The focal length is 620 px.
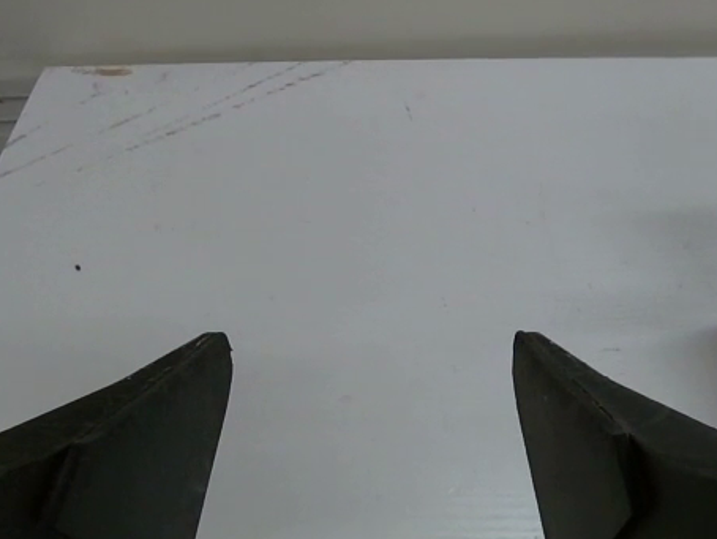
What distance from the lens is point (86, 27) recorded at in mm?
486

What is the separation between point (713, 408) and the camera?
1.028 feet

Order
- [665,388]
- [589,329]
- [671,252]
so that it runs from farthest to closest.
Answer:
[671,252] → [589,329] → [665,388]

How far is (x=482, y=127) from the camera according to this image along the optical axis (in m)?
0.447

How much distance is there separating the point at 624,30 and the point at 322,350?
1.218ft

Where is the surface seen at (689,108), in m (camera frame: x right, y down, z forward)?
(0.251, -0.122, 0.454)

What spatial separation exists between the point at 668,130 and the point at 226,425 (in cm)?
36.7

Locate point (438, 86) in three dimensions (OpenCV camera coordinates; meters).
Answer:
(0.062, -0.142, 0.477)

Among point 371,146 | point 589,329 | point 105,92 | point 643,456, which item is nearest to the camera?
point 643,456

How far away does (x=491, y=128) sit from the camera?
1.463 ft

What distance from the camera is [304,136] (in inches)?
17.60

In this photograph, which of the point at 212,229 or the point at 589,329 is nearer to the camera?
the point at 589,329

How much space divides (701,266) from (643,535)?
0.349m

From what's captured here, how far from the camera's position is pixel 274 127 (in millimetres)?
454

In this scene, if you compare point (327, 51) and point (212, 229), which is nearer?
point (212, 229)

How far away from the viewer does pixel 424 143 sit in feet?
1.443

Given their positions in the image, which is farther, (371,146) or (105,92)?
(105,92)

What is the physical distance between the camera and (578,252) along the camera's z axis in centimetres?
37.7

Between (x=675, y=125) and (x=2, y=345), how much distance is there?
1.530 feet

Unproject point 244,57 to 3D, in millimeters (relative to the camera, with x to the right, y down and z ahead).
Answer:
(-93, -173, 511)

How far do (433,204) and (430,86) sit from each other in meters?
0.123

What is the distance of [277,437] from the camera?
314mm

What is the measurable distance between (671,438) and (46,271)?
0.382 m
